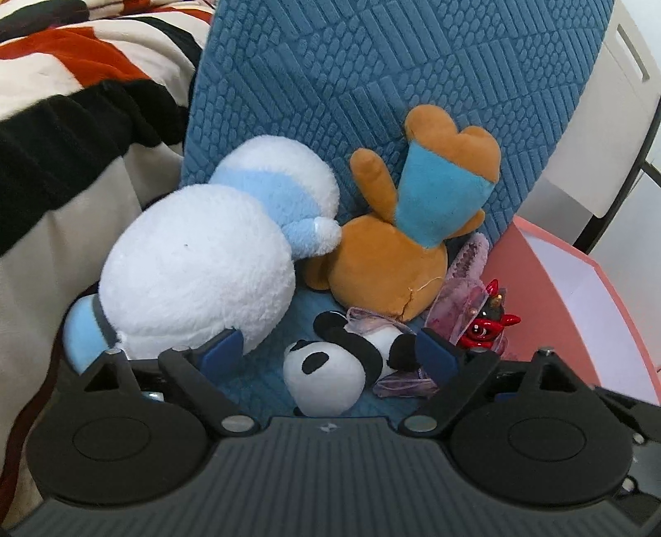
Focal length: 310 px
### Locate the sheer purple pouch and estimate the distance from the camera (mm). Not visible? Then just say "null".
(462, 301), 281 millimetres

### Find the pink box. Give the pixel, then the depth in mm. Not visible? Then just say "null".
(578, 298), 439 millimetres

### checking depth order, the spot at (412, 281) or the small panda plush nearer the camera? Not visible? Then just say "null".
The small panda plush.

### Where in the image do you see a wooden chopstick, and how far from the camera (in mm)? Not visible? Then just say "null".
null

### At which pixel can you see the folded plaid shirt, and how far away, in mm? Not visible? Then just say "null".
null

